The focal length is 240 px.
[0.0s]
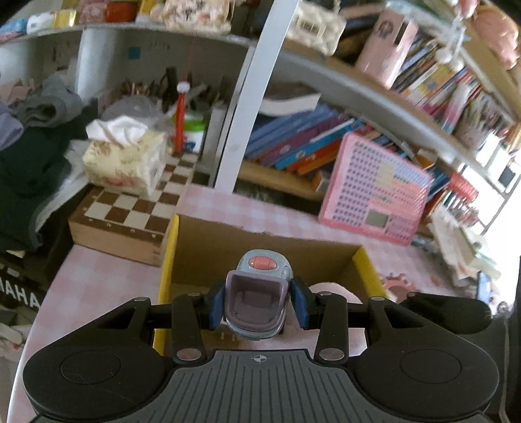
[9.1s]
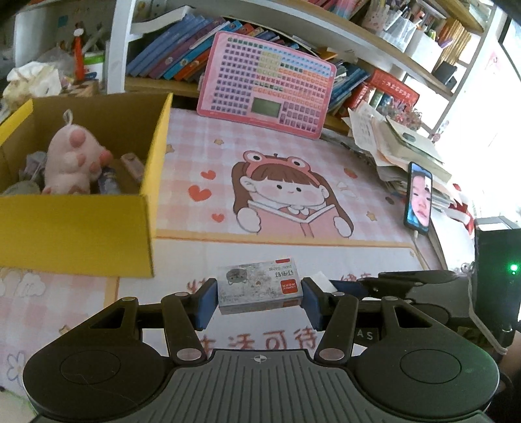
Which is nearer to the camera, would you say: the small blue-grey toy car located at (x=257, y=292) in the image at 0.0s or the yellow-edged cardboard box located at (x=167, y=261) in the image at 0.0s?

The small blue-grey toy car

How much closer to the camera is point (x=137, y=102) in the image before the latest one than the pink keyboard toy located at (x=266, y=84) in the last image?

9.2 cm

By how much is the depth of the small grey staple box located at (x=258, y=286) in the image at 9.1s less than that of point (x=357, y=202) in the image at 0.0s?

39.9 cm

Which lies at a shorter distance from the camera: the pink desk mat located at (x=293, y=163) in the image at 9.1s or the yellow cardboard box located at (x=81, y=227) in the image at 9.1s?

The yellow cardboard box

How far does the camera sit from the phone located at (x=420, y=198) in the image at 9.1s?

45.8 cm

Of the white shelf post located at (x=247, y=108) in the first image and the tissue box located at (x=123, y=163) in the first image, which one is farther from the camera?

The white shelf post

